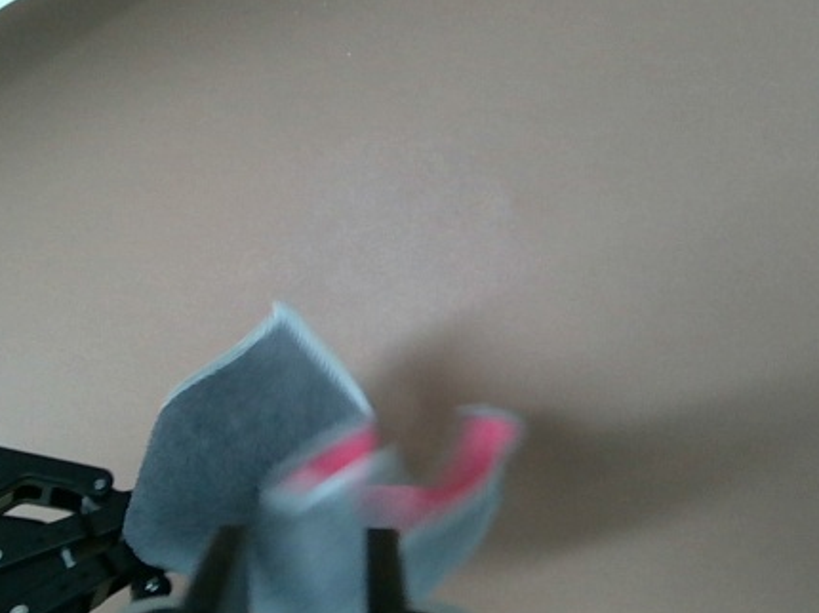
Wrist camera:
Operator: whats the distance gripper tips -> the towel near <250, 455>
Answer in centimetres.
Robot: 6.6 cm.
